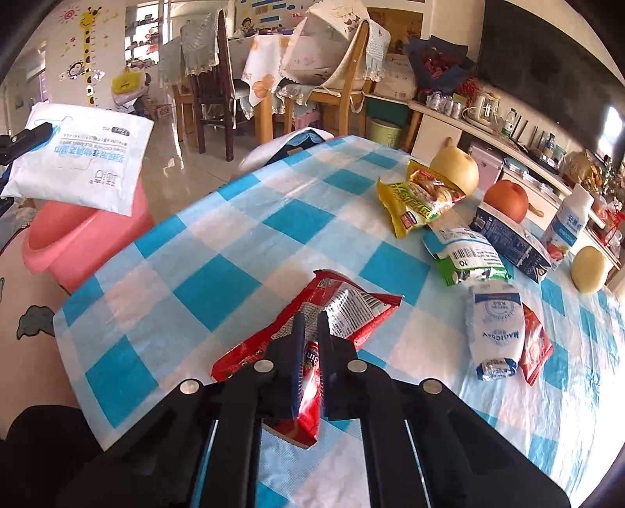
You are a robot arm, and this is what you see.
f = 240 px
Query: what depth is the blue carton at column 512, row 242 at
[cm] Digits only.
Result: 22.1
Query: what depth is point column 177, row 266 at
[cm] Digits only.
Result: 19.1
Query: what depth is the blue-checked tablecloth at column 234, row 250 at
[cm] Digits only.
Result: 21.0
Query: what depth is the yellow snack bag at column 418, row 199 at
[cm] Digits only.
Result: 24.3
